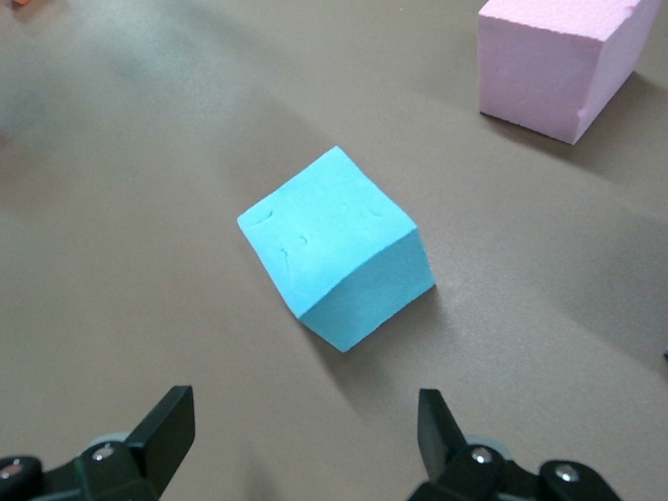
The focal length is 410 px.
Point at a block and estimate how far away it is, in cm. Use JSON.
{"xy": [339, 249], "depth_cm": 16.4}
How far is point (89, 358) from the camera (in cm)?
26.0
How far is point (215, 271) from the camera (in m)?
0.26
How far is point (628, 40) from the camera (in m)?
0.19
